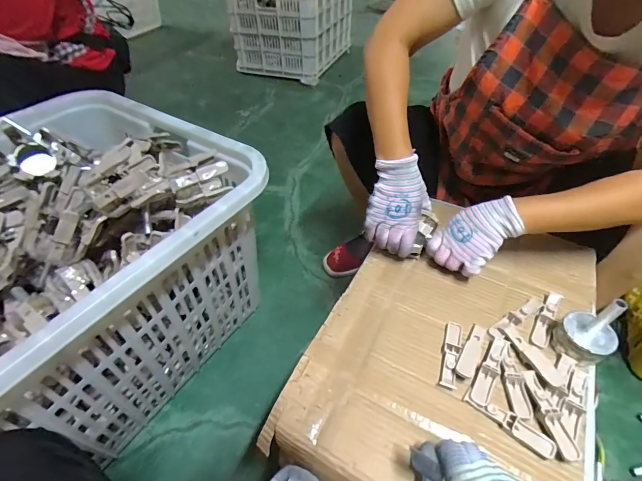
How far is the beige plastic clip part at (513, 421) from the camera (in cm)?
41.0
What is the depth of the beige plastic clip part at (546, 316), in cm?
50.5
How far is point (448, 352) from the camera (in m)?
0.464
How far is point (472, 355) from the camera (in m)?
0.465
